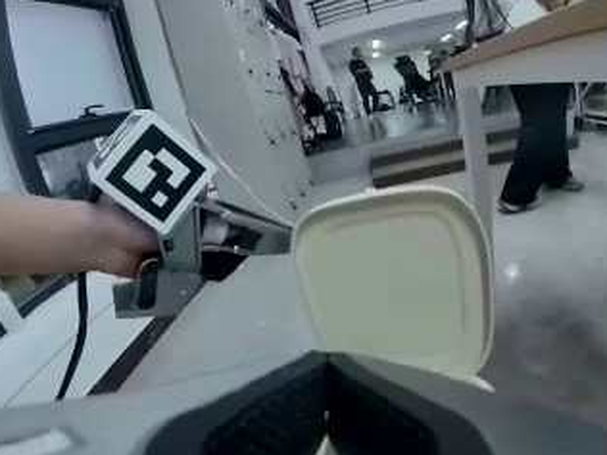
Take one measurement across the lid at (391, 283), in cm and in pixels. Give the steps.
True size ≈ 19.1 cm
Edges: (300, 283), (490, 283)
Apparent size = 490 − 300 = 190 px
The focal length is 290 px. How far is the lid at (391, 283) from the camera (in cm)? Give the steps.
Depth = focal length × true size ÷ apparent size = 290 × 19.1 ÷ 190 = 29.2 cm
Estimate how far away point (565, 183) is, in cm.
140.3
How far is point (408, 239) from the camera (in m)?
0.264
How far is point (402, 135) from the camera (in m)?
2.811
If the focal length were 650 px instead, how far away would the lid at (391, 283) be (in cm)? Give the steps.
Depth = focal length × true size ÷ apparent size = 650 × 19.1 ÷ 190 = 65.3 cm
